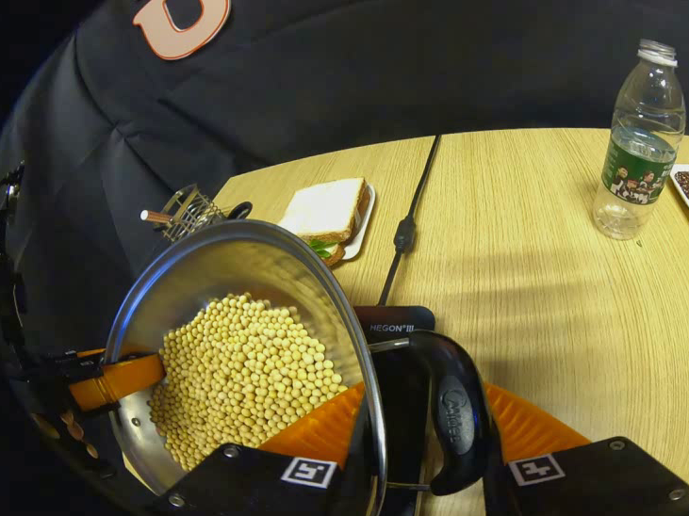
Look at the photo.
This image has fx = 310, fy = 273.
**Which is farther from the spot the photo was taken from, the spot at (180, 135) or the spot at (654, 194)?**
The spot at (180, 135) sits farther back.

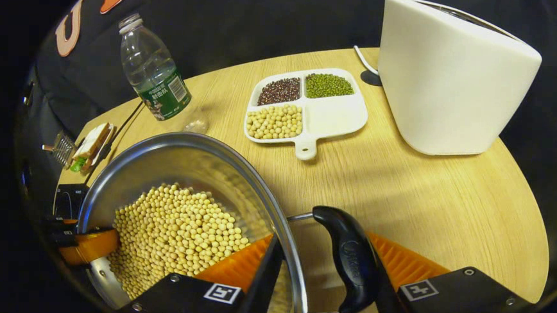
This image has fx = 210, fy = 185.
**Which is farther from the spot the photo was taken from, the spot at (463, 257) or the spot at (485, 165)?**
The spot at (485, 165) sits farther back.

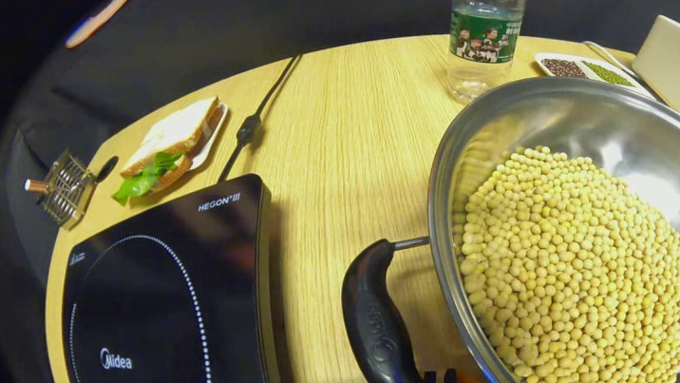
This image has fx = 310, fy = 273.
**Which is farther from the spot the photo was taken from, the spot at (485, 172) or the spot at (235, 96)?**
The spot at (235, 96) sits farther back.

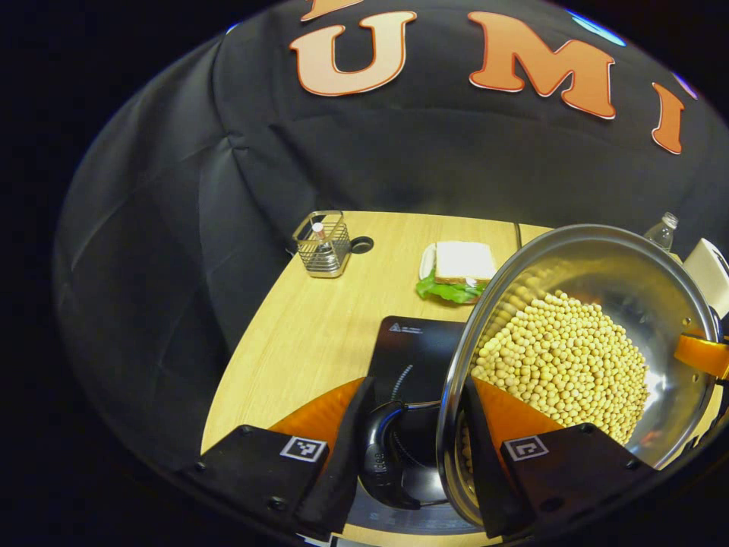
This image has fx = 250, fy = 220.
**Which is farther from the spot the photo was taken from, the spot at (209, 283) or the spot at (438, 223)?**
The spot at (209, 283) sits farther back.

